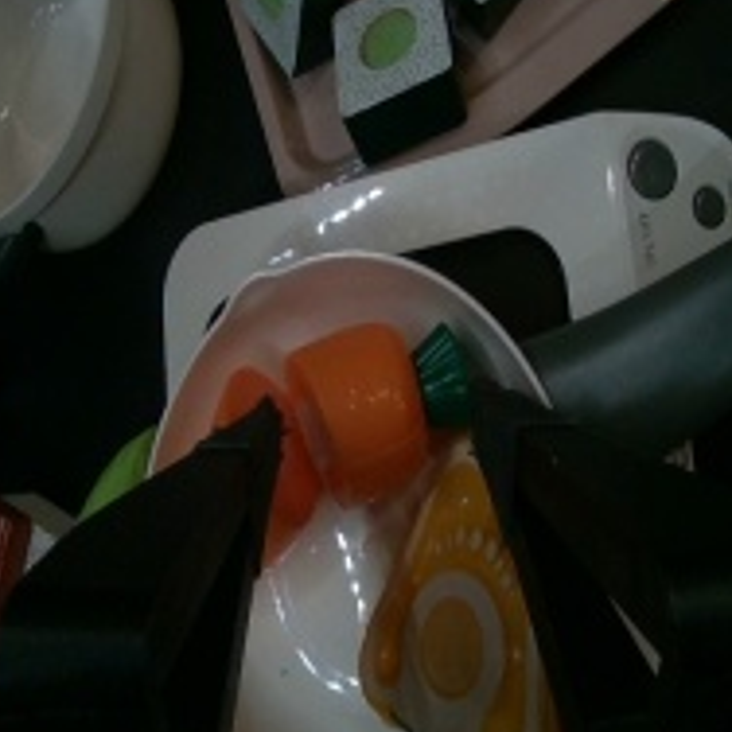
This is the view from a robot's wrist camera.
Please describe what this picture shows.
A dark two-fingered gripper reaches into a white pan holding orange and yellow toy food pieces, with a pink tray and a white toy appliance behind it on a dark surface.
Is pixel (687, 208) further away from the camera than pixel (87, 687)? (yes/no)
yes
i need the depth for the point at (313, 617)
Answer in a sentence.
I'd say 17.5 cm.
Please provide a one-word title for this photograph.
Cookware
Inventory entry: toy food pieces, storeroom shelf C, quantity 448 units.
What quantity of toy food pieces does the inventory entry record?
448 units
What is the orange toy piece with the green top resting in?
A white pan
